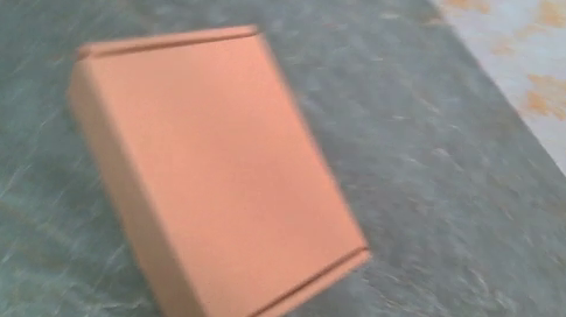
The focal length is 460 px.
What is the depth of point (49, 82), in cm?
23.4
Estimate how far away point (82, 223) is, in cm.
22.1
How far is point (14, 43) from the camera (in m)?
0.231
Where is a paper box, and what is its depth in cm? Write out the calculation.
Position in the image: (211, 180)
Endpoints: (150, 36), (282, 315)
Span in the image = sqrt((282 - 150)**2 + (315 - 36)**2) = 309 px
Real span ~ 15.3 cm
Distance from the camera = focal length * real span / span in the image = 460 * 15.3 / 309 = 22.8 cm
